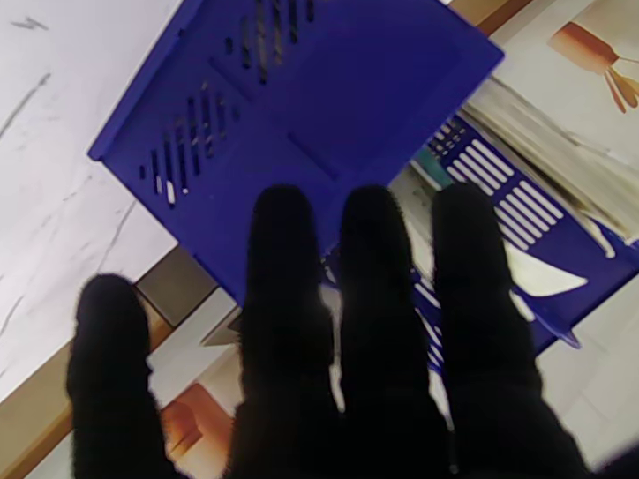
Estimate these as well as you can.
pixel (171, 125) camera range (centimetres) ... 22.9
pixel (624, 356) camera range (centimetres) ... 57.2
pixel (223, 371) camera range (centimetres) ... 51.8
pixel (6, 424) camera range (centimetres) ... 46.9
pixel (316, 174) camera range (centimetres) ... 21.0
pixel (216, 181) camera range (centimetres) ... 22.3
